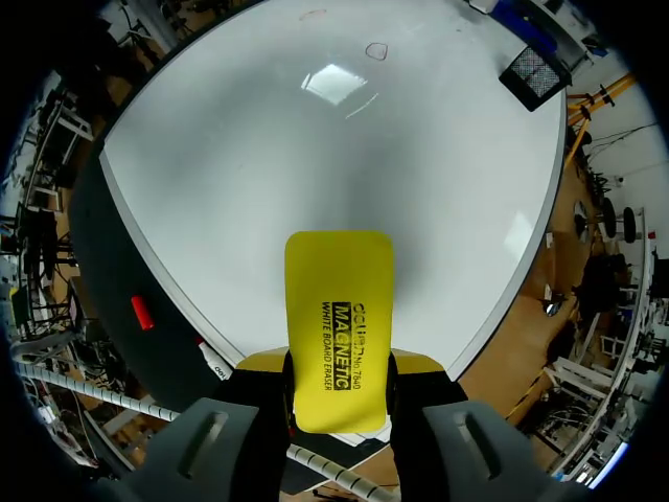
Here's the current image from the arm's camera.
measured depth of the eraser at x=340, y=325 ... 3.5 inches
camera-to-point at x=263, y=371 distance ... 2.9 inches
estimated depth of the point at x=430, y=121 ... 6.7 inches
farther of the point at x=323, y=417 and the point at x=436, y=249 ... the point at x=436, y=249
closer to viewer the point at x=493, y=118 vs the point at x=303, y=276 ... the point at x=303, y=276
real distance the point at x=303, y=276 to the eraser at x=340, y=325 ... 1.0 inches
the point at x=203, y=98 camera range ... 6.7 inches
